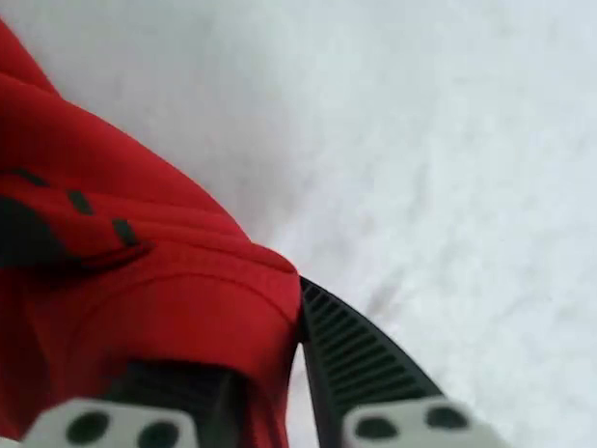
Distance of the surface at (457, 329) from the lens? It's about 15.0 centimetres away.
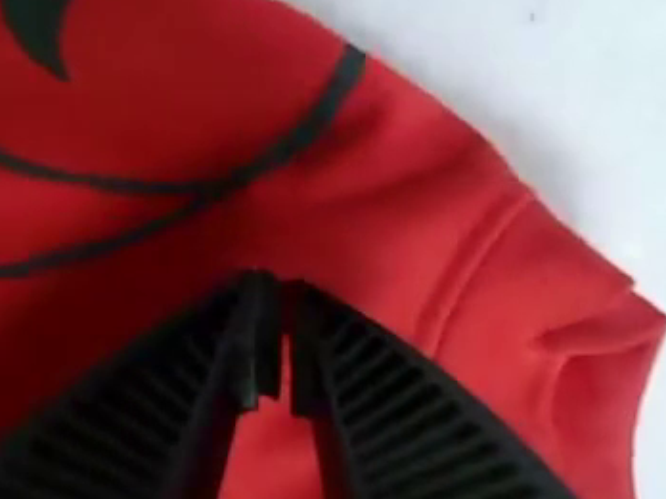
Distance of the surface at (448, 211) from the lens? It's about 13.6 centimetres away.
